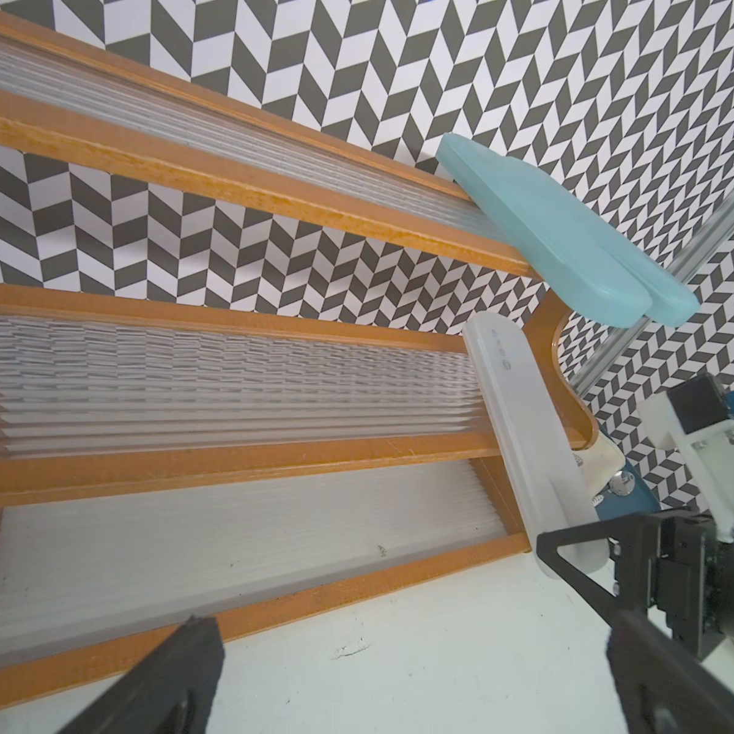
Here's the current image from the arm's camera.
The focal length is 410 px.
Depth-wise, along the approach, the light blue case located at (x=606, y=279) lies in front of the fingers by 19 centimetres.
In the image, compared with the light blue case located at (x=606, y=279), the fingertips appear lower.
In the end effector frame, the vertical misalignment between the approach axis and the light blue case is 3 centimetres up.
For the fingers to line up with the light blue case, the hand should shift 13 centimetres to the right.
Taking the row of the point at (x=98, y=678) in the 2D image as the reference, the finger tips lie above it.
